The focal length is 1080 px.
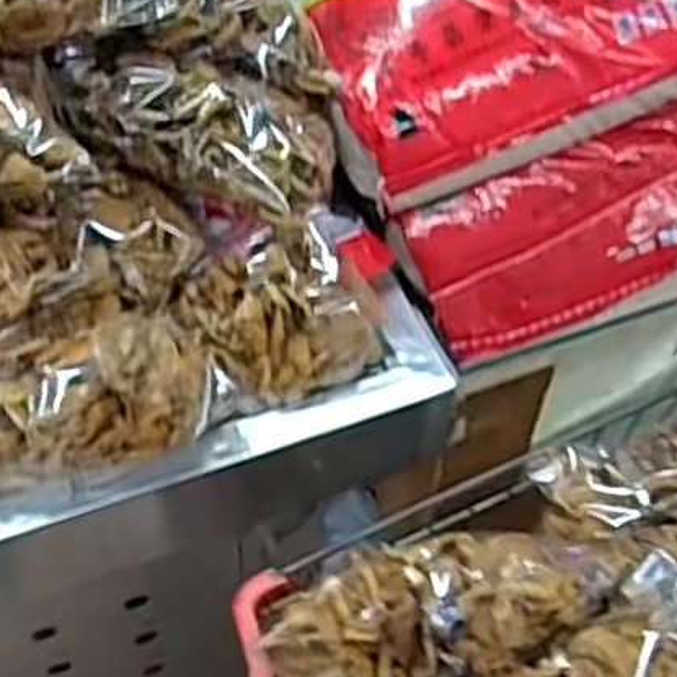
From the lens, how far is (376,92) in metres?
0.77

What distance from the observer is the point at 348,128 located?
31.22 inches

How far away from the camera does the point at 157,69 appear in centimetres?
70.4

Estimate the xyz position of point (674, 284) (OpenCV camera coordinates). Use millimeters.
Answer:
(308, -50, 996)

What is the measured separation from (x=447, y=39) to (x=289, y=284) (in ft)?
0.71

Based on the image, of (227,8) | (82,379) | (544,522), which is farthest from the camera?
(544,522)

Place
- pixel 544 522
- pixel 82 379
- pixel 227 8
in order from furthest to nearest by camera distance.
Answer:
1. pixel 544 522
2. pixel 227 8
3. pixel 82 379

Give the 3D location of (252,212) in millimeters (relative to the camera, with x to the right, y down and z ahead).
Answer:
(-59, -86, 726)

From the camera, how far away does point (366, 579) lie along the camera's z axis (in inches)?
26.77

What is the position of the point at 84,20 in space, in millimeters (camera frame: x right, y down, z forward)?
(-157, -197, 654)

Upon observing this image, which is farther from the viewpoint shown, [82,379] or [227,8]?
[227,8]

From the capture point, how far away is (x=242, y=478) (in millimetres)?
1012

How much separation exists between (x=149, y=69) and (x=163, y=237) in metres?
0.12

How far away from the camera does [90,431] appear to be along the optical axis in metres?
0.68

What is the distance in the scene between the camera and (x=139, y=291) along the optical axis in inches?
30.06

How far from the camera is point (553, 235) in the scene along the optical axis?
89.9 centimetres

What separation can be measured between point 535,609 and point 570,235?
35.6 cm

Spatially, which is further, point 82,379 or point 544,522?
point 544,522

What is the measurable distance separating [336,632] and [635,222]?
0.44m

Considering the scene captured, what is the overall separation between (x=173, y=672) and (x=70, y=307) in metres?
0.68

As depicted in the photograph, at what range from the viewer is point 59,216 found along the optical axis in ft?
2.46

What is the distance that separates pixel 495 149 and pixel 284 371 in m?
0.23

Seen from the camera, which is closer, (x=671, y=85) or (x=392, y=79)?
(x=392, y=79)
